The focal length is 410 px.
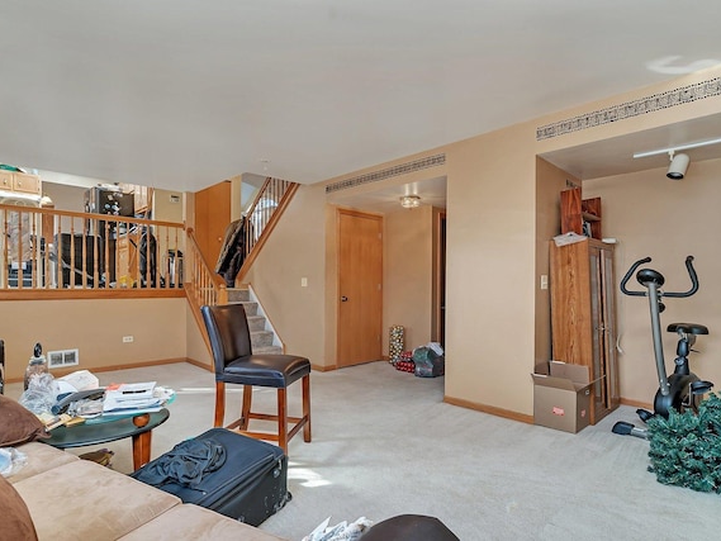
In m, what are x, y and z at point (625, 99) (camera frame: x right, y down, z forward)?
(1.89, -1.22, 2.89)

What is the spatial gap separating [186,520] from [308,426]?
1.72 meters

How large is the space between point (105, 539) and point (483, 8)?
255cm

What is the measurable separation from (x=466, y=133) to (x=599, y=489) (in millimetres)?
2827

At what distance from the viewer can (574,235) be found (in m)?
3.42

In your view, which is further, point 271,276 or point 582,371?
point 271,276

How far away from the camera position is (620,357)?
12.7 ft

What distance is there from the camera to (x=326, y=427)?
10.5 ft

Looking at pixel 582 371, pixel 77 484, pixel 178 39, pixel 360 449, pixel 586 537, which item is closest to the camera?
pixel 77 484

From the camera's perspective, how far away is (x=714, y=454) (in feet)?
7.34

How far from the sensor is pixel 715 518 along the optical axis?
198 cm

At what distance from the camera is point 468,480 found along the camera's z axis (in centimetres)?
236

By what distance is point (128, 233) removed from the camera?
20.0ft

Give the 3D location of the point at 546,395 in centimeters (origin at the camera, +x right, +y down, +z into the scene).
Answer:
(148, 100, 323)

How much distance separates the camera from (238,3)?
195cm

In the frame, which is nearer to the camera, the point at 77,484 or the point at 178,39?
the point at 77,484

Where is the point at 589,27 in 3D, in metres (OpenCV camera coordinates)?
(1.20, -1.27, 2.12)

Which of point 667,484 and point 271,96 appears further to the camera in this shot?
point 271,96

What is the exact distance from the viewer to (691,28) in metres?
2.14

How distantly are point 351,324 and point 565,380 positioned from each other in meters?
2.94

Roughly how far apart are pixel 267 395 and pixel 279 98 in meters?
2.80

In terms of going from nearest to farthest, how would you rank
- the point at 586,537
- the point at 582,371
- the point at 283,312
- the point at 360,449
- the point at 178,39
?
the point at 586,537 < the point at 178,39 < the point at 360,449 < the point at 582,371 < the point at 283,312

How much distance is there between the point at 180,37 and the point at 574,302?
341 cm
